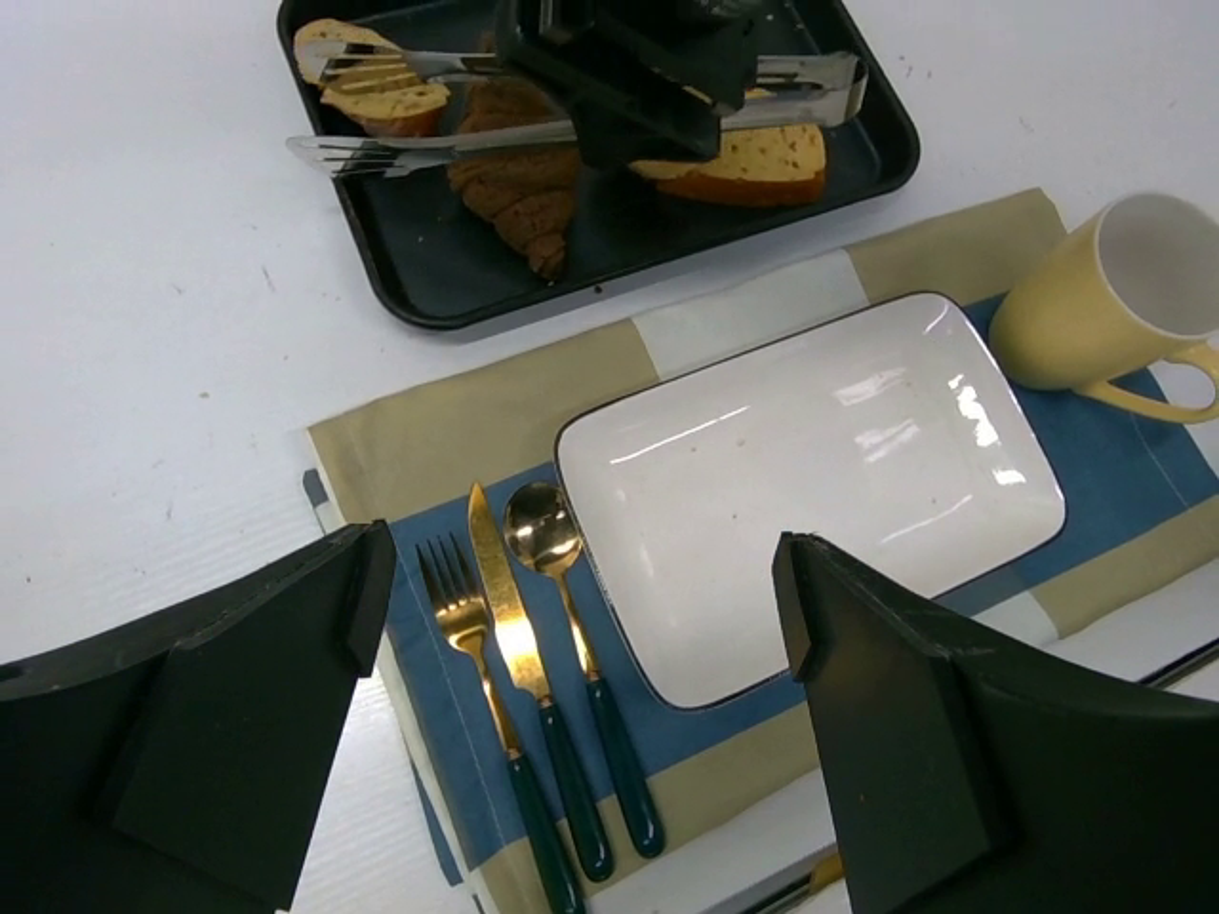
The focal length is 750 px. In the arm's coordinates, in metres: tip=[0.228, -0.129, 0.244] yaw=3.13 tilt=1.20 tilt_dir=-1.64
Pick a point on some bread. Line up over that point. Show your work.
Bread: pixel (378, 90)
Where the gripper would land: (531, 641)
Offset right in the image ≈ -0.098 m
Offset up in the image ≈ 0.291 m
Image right, in the arm's axes = (cos(yaw), sin(yaw)) = (cos(3.13), sin(3.13)) = (-1.000, 0.012)
Image up, in the arm's axes = (-sin(yaw), cos(yaw)) = (-0.012, -1.000)
Move = offset right × image right + offset up × image up = -0.098 × (-1.000, 0.012) + 0.291 × (-0.012, -1.000) = (0.095, -0.292) m
Goal = tip + move = (0.228, -0.129) + (0.095, -0.292) = (0.323, -0.421) m
Distance to move = √(0.095² + (-0.292)²) = 0.307 m
Lined up already (within 0.02 m)? 0.307 ≥ 0.02, so no
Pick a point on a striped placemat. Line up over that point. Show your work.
Striped placemat: pixel (437, 438)
Where the gripper would land: (531, 641)
Offset right in the image ≈ -0.052 m
Offset up in the image ≈ 0.099 m
Image right, in the arm's axes = (cos(yaw), sin(yaw)) = (cos(3.13), sin(3.13)) = (-1.000, 0.012)
Image up, in the arm's axes = (-sin(yaw), cos(yaw)) = (-0.012, -1.000)
Move = offset right × image right + offset up × image up = -0.052 × (-1.000, 0.012) + 0.099 × (-0.012, -1.000) = (0.051, -0.100) m
Goal = tip + move = (0.228, -0.129) + (0.051, -0.100) = (0.279, -0.229) m
Distance to move = √(0.051² + (-0.100)²) = 0.112 m
Lined up already (within 0.02 m)? 0.112 ≥ 0.02, so no
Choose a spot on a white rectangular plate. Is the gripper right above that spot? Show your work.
White rectangular plate: pixel (819, 476)
Where the gripper would land: (531, 641)
Offset right in the image ≈ 0.150 m
Offset up in the image ≈ 0.088 m
Image right, in the arm's axes = (cos(yaw), sin(yaw)) = (cos(3.13), sin(3.13)) = (-1.000, 0.012)
Image up, in the arm's axes = (-sin(yaw), cos(yaw)) = (-0.012, -1.000)
Move = offset right × image right + offset up × image up = 0.150 × (-1.000, 0.012) + 0.088 × (-0.012, -1.000) = (-0.151, -0.086) m
Goal = tip + move = (0.228, -0.129) + (-0.151, -0.086) = (0.077, -0.215) m
Distance to move = √((-0.151)² + (-0.086)²) = 0.174 m
Lined up (within 0.02 m)? 0.174 ≥ 0.02, so no
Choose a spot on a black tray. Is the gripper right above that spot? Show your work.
Black tray: pixel (877, 143)
Where the gripper would land: (531, 641)
Offset right in the image ≈ 0.207 m
Offset up in the image ≈ 0.314 m
Image right, in the arm's axes = (cos(yaw), sin(yaw)) = (cos(3.13), sin(3.13)) = (-1.000, 0.012)
Image up, in the arm's axes = (-sin(yaw), cos(yaw)) = (-0.012, -1.000)
Move = offset right × image right + offset up × image up = 0.207 × (-1.000, 0.012) + 0.314 × (-0.012, -1.000) = (-0.211, -0.312) m
Goal = tip + move = (0.228, -0.129) + (-0.211, -0.312) = (0.017, -0.441) m
Distance to move = √((-0.211)² + (-0.312)²) = 0.377 m
Lined up (within 0.02 m)? 0.377 ≥ 0.02, so no
